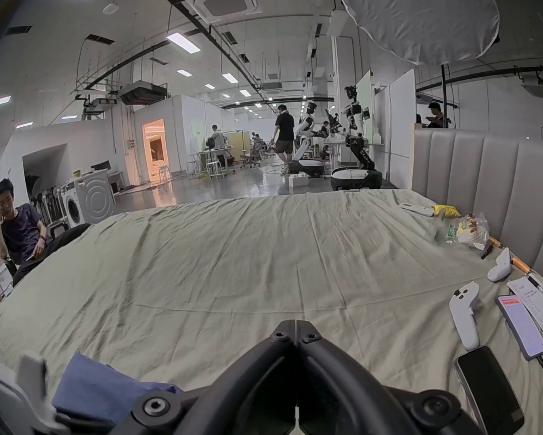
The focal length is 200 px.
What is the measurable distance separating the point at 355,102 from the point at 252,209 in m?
2.367

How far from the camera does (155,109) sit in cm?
613.0

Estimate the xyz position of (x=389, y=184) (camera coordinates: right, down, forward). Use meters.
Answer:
(1.985, -0.608, 3.047)

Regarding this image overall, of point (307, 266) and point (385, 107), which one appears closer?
point (307, 266)

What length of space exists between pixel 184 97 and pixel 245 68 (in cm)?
250.1

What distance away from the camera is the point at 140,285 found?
0.412m

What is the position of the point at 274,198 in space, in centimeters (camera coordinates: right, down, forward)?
(1.6, -9.0, 97.9)

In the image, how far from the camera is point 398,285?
32.8 cm

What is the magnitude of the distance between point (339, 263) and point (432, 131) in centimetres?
82.5

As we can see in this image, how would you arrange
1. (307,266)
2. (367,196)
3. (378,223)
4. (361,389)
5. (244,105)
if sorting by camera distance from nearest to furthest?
(361,389) < (307,266) < (378,223) < (367,196) < (244,105)

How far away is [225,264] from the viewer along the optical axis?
474 millimetres

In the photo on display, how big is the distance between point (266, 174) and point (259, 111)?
128.27 inches

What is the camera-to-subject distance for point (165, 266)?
0.484 meters

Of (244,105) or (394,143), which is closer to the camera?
(394,143)

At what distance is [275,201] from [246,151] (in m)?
6.266

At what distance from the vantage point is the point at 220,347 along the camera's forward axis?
257mm

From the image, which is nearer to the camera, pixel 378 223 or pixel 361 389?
pixel 361 389

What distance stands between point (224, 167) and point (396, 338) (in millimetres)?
6466

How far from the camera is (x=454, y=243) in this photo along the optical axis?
41.0 centimetres

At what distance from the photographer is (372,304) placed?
0.299m

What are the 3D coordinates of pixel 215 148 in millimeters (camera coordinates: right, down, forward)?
(-1733, -2099, 5906)

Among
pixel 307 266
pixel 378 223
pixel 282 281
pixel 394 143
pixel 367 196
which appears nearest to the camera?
pixel 282 281

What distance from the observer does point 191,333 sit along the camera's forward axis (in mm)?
283
